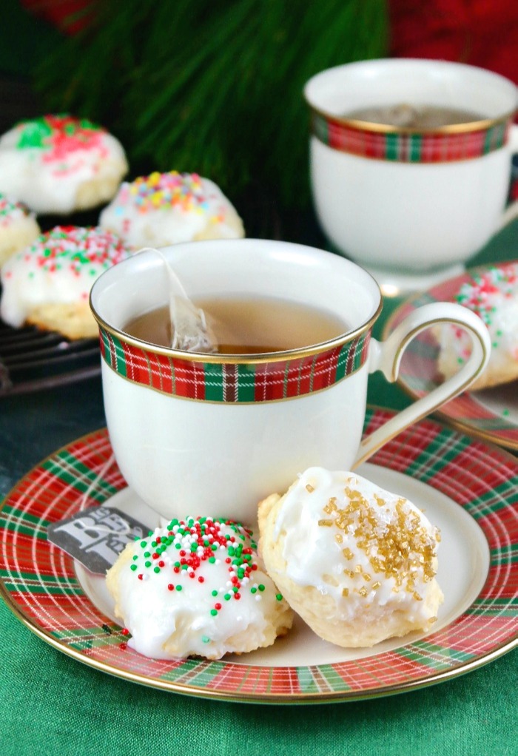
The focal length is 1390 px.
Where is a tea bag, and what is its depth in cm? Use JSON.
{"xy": [186, 316], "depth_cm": 43.5}
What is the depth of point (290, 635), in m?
0.39
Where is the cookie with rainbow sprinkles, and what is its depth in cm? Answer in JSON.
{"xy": [196, 591], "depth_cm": 37.8}
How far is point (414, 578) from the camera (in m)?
0.38
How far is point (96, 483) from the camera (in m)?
0.46
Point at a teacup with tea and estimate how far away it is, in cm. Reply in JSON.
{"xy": [251, 372], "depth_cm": 38.7}
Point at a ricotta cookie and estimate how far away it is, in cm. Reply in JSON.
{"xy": [351, 558], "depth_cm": 37.2}
